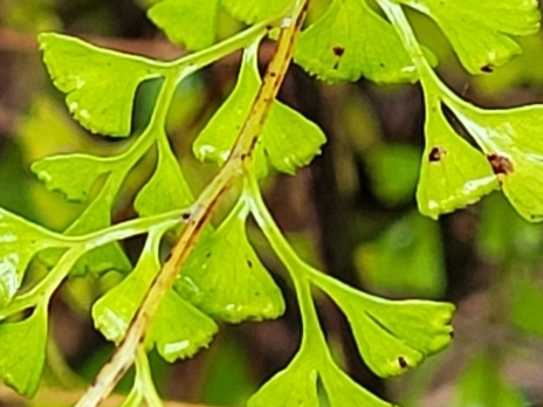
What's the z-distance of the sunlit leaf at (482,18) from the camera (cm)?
15.3 cm
